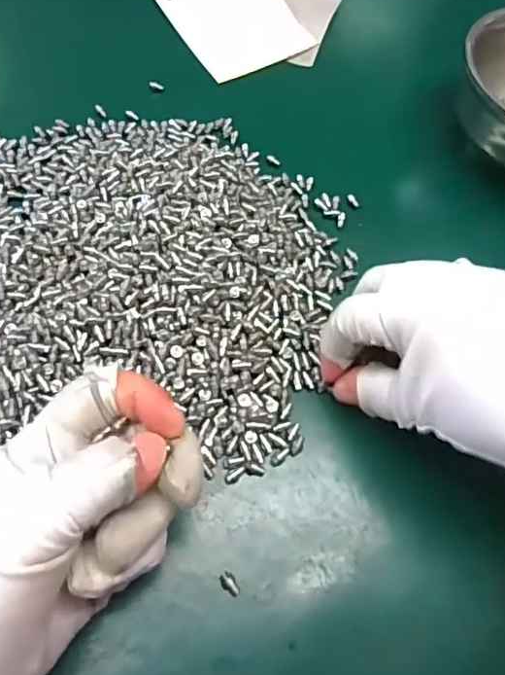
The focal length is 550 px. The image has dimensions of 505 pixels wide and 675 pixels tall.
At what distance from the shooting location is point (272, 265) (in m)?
0.312

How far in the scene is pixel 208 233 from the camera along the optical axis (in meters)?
0.308

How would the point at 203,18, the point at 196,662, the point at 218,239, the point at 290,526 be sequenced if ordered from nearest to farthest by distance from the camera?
the point at 196,662
the point at 290,526
the point at 218,239
the point at 203,18

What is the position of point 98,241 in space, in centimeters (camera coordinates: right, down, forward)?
(-8.7, -5.5, 30.1)

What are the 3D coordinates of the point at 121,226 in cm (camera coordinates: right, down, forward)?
(-7.5, -6.5, 30.5)

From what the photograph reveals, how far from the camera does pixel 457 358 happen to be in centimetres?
22.2

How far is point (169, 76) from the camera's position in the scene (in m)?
0.376

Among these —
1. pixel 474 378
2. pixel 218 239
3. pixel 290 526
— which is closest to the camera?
pixel 474 378

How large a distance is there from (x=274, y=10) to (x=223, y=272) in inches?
9.93

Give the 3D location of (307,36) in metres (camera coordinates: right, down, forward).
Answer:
(0.042, -0.233, 0.400)

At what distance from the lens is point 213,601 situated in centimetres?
25.2

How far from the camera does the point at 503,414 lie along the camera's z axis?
21.5cm

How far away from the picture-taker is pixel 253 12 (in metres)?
0.409

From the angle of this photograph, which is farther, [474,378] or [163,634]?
[163,634]

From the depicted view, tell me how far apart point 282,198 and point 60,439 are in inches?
7.97

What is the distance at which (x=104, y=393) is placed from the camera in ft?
0.704

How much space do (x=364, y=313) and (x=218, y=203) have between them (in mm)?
121

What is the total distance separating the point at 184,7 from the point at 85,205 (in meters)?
0.210

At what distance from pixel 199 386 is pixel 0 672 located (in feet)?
0.449

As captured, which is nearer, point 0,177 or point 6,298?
point 6,298

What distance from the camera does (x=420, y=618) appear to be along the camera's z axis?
26.3cm

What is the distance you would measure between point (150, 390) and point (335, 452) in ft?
0.375

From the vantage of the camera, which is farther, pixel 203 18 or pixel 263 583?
pixel 203 18
